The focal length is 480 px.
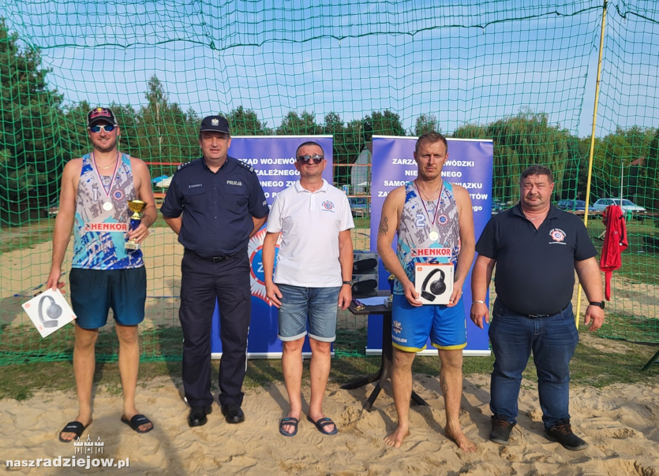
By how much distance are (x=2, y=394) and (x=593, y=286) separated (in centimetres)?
444

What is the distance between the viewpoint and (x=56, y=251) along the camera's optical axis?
119 inches

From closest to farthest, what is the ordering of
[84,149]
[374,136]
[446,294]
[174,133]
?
[446,294], [374,136], [174,133], [84,149]

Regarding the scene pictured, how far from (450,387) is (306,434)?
3.36 ft

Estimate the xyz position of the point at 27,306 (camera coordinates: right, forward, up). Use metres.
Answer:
(-1.88, 2.98, -0.43)

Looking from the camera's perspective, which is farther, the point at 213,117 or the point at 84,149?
the point at 84,149

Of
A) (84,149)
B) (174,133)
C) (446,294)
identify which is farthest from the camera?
(84,149)

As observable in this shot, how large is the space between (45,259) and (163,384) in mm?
6969

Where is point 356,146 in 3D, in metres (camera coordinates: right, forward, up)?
(0.32, 5.72, 1.09)

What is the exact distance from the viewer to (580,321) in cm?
587

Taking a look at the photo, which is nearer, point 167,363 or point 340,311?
point 167,363

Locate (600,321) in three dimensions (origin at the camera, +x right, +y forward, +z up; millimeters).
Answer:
(1721, 3031, -527)

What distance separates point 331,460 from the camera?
2.93 metres

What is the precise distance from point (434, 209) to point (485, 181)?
1820mm

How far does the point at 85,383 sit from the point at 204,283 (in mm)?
1035

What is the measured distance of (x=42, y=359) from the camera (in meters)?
4.58

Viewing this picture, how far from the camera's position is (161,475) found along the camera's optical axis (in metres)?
2.73

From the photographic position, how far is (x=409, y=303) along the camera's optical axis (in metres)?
3.01

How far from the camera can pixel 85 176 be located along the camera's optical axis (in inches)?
120

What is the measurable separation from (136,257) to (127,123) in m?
3.46

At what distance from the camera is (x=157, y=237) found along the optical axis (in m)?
13.7

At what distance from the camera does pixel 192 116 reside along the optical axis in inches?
244

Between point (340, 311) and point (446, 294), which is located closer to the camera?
point (446, 294)
